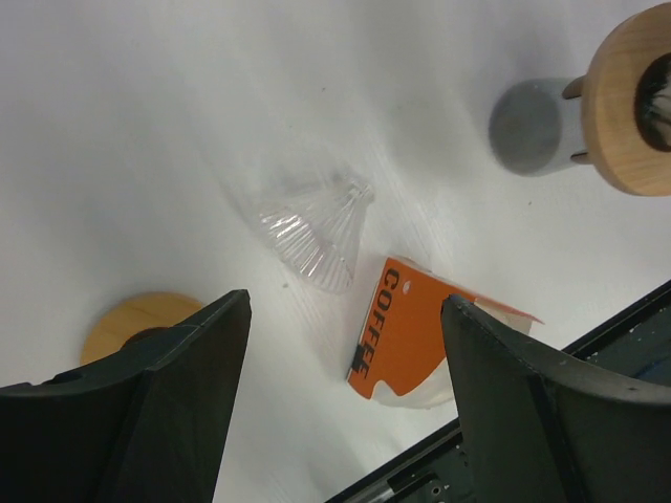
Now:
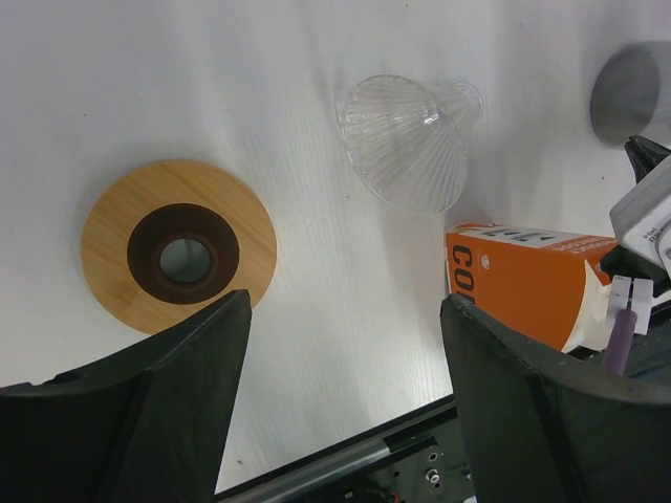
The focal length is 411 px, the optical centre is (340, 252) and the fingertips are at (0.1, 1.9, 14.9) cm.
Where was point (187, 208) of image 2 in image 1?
[151, 331]
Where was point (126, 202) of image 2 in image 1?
[105, 338]
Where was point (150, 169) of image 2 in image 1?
[118, 309]
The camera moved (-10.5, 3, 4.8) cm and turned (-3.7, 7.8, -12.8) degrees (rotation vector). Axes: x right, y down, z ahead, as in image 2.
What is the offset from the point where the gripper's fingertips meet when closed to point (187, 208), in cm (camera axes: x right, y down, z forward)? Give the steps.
In image 1: (151, 331)
Lens distortion: small
Without the rotation = (151, 331) rotated by (3.7, -7.8, 12.8) degrees = (69, 256)
Parallax in x = 69 - 187 = -118 px
Pixels from centre = 69 - 340 = -271 px
Depth = (focal length * move right - pixels from centre * move ahead) / parallax = (411 * (-10.5) - (-271) * 4.8) / (-118) = (-4315.5 - (-1300.8)) / (-118) = -3014.7 / (-118) = 25.5 cm
Right of the camera = (x - centre x) * depth / focal length = (187 - 340) * 25.5 / 411 = -9.5 cm
Down from the camera = (y - centre y) * depth / focal length = (208 - 252) * 25.5 / 411 = -2.7 cm
From the fingertips = (right, down, depth) - fingertips = (-9.5, -2.7, 25.5) - (0.1, 1.9, 14.9) = (-9.6, -4.6, 10.6) cm
Between the fingers? no
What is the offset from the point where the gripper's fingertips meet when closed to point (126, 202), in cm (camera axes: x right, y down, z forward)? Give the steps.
In image 1: (105, 338)
Lens distortion: small
Without the rotation = (105, 338) rotated by (3.7, -7.8, 12.8) degrees = (15, 252)
Parallax in x = 15 - 126 = -111 px
Pixels from centre = 15 - 340 = -325 px
Depth = (focal length * move right - pixels from centre * move ahead) / parallax = (411 * (-10.5) - (-325) * 4.8) / (-111) = (-4315.5 - (-1560)) / (-111) = -2755.5 / (-111) = 24.8 cm
Right of the camera = (x - centre x) * depth / focal length = (126 - 340) * 24.8 / 411 = -12.9 cm
Down from the camera = (y - centre y) * depth / focal length = (202 - 252) * 24.8 / 411 = -3.0 cm
From the fingertips = (right, down, depth) - fingertips = (-12.9, -3.0, 24.8) - (0.1, 1.9, 14.9) = (-13.0, -4.9, 9.9) cm
Between the fingers? no
